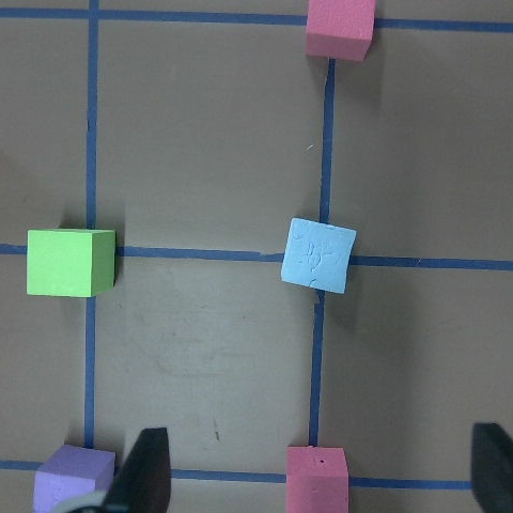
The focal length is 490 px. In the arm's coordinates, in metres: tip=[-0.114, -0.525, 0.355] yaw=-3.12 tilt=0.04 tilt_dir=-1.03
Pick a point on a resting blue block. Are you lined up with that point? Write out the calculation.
Resting blue block: at (320, 248)
Where the gripper would land: (297, 288)
Offset right in the picture ≈ 0.020 m
Offset up in the picture ≈ 0.046 m
Picture right, in the arm's axes = (cos(yaw), sin(yaw)) = (cos(-3.12), sin(-3.12)) = (-1.000, -0.022)
Picture up, in the arm's axes = (-sin(yaw), cos(yaw)) = (0.022, -1.000)
Move = offset right · picture right + offset up · picture up = 0.020 · (-1.000, -0.022) + 0.046 · (0.022, -1.000) = (-0.019, -0.046) m
Target = tip + move = (-0.114, -0.525) + (-0.019, -0.046) = (-0.133, -0.571) m
Distance to move = √((-0.019)² + (-0.046)²) = 0.050 m
Lined up (within 0.02 m)? 0.050 ≥ 0.02, so no
